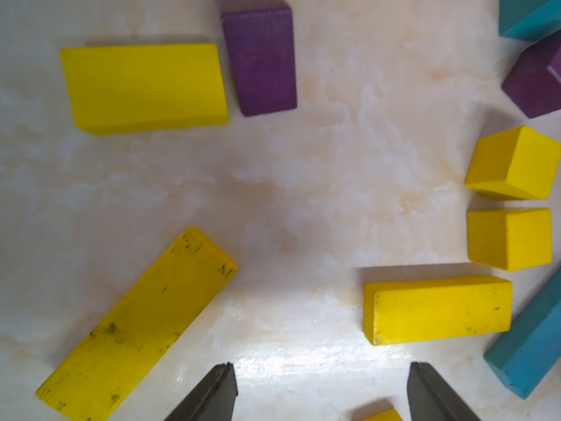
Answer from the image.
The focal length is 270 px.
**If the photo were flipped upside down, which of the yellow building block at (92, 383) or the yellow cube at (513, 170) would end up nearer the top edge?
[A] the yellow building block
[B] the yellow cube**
[A]

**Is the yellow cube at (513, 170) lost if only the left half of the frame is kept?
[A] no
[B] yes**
[B]

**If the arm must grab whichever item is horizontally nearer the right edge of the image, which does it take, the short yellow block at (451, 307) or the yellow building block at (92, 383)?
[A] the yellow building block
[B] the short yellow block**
[B]

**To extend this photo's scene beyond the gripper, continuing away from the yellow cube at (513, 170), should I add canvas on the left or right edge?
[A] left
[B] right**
[A]

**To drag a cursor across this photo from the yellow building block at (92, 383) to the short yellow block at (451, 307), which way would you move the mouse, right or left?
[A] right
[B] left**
[A]

